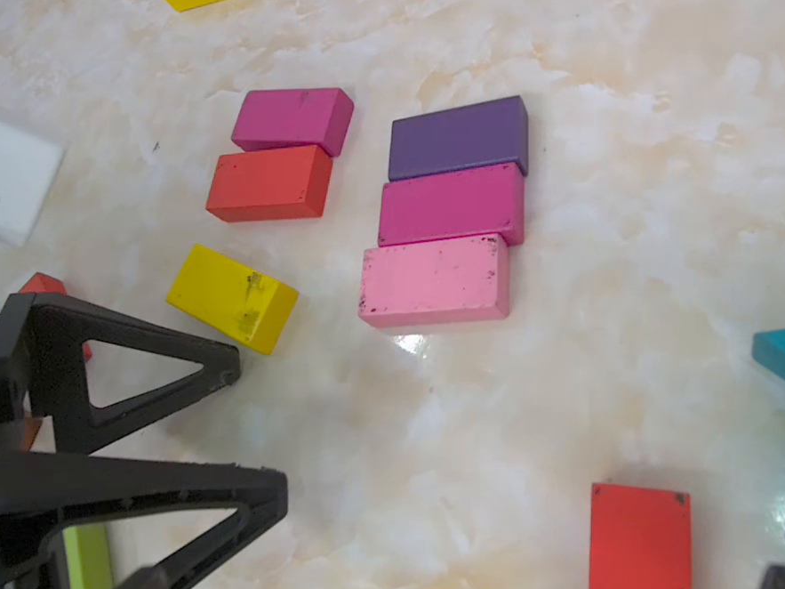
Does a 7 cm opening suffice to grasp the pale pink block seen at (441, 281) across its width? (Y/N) Y
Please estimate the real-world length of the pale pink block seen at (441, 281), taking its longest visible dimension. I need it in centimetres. 6.2
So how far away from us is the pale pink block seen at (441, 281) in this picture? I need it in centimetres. 23.5
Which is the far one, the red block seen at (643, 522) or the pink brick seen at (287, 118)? pink brick
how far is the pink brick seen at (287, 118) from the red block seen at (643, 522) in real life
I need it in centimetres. 23.4
